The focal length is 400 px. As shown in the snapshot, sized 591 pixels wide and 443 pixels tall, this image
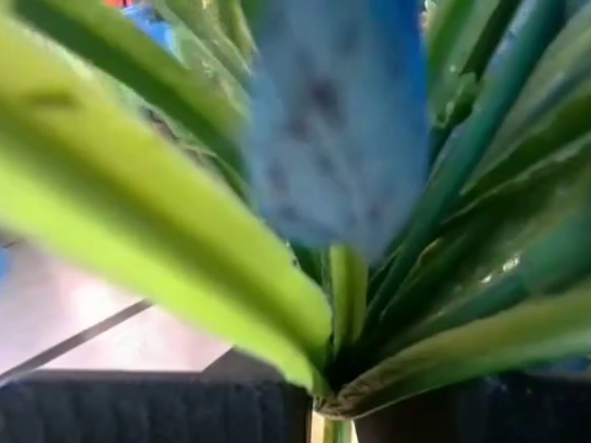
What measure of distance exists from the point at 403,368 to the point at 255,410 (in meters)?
0.036

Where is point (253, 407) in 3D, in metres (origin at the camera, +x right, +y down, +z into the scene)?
(-0.004, 0.016, 0.035)

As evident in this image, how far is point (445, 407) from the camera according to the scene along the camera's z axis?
0.050 m

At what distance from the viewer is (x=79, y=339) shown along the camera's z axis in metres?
1.642

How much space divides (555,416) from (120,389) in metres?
0.039

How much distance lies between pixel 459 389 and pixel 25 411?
4.6 cm

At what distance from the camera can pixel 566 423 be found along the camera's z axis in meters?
0.037

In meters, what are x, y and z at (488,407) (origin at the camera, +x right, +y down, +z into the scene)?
(0.020, 0.020, 0.041)

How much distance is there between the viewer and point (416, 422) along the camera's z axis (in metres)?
0.059

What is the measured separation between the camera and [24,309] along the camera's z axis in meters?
1.794

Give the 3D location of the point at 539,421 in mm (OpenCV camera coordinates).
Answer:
(23, 19, 37)

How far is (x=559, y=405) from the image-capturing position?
0.118ft

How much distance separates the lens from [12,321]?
68.14 inches

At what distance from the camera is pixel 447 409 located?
5.0 centimetres

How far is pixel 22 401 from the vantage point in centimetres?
3.4
